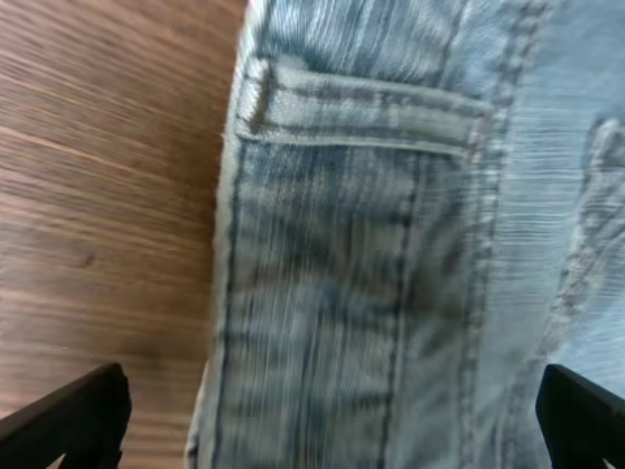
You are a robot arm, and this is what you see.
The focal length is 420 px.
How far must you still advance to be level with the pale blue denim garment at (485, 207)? Projected onto the approach axis, the distance from the fingertips to the pale blue denim garment comes to 0.059 meters.
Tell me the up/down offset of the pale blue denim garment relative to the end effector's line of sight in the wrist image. Seen from the wrist camera, the pale blue denim garment sits off the gripper axis vertically, at 0.019 meters up.
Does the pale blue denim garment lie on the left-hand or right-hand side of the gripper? Compared with the jaws, the pale blue denim garment is off to the right.
